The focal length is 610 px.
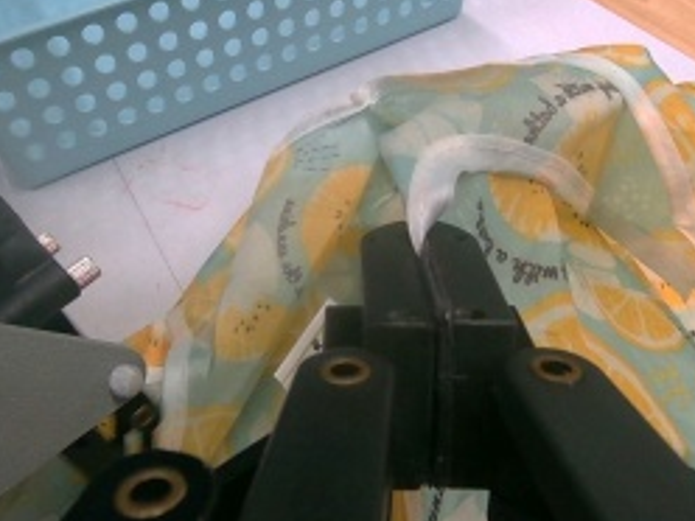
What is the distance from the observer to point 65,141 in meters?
0.286

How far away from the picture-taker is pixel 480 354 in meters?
0.078

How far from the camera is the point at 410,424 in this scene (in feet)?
0.261

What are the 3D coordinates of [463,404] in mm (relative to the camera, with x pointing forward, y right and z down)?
(79, 15, 18)

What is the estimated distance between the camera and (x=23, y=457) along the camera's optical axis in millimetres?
101

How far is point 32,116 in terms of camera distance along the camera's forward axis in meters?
0.266

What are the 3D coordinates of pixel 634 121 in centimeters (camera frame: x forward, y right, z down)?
(16.4, 7.9, -3.8)

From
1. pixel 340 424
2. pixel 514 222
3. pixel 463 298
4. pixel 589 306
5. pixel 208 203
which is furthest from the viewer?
pixel 208 203

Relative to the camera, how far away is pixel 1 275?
116 millimetres

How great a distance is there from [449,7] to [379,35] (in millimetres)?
49

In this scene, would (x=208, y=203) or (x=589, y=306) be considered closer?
(x=589, y=306)

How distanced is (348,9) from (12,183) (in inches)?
7.53

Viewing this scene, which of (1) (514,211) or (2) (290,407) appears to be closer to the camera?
(2) (290,407)

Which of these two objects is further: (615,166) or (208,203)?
(208,203)

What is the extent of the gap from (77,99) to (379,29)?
0.537 feet

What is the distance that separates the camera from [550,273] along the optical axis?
0.153 metres

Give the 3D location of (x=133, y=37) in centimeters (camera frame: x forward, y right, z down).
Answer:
(26.4, -9.4, -9.8)

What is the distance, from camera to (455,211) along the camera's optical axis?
0.135 meters

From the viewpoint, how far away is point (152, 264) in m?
0.268

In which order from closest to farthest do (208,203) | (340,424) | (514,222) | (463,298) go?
(340,424), (463,298), (514,222), (208,203)

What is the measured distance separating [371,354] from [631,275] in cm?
13.0

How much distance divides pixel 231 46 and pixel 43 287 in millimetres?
208

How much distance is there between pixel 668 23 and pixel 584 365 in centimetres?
39.4
